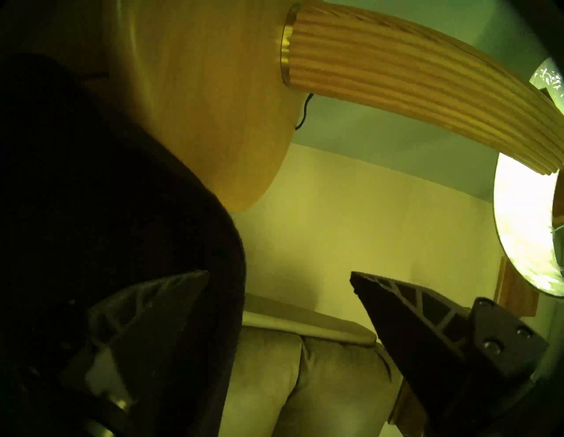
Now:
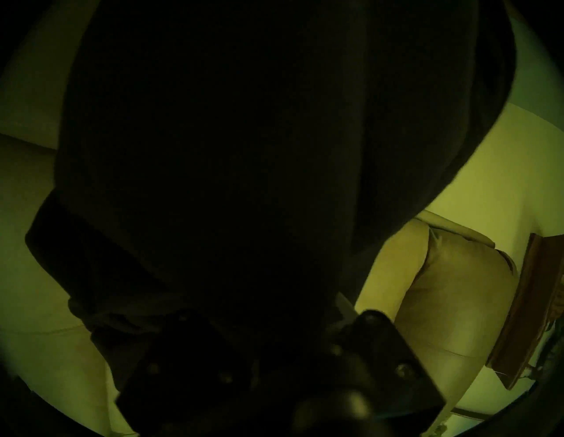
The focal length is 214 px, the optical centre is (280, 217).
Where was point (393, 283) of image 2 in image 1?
[262, 411]
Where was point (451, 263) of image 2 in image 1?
[322, 381]
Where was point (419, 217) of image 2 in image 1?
[294, 330]
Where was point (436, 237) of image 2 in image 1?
[308, 355]
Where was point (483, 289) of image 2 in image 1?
[357, 401]
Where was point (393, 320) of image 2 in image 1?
[270, 433]
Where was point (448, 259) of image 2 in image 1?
[319, 378]
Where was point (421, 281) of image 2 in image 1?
[294, 401]
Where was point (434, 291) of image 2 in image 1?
[307, 409]
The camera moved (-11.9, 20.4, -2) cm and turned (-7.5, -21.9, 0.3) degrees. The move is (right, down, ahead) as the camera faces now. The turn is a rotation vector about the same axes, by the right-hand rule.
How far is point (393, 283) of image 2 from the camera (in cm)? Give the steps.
Same point in image 1: (262, 411)
Lens distortion: too large to triangulate
Estimated depth ≈ 43.1 cm
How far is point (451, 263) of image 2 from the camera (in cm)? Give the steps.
Same point in image 1: (322, 381)
Lens distortion: too large to triangulate
Estimated depth ≈ 42.4 cm
